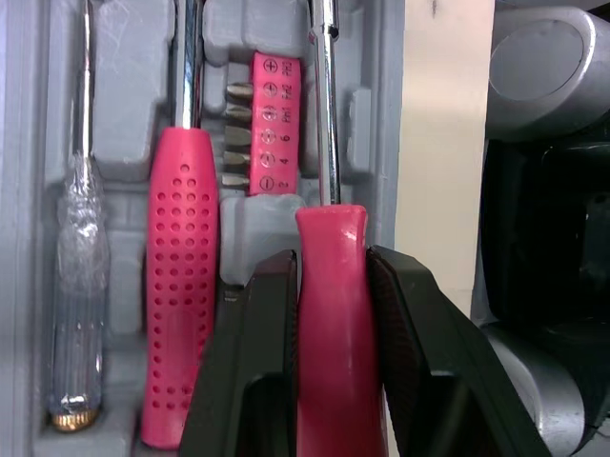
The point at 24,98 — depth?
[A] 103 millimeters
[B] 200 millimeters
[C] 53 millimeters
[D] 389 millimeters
[A]
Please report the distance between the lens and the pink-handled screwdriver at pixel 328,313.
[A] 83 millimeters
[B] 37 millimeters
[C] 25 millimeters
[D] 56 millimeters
[A]
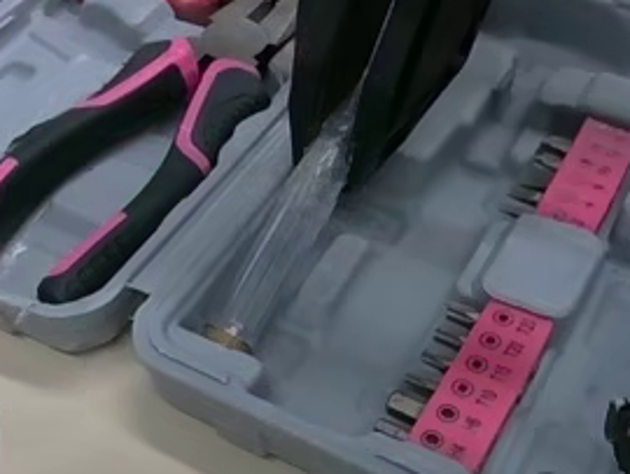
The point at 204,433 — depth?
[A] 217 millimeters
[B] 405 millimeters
[A]
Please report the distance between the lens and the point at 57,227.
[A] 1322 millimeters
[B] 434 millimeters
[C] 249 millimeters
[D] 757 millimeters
[C]
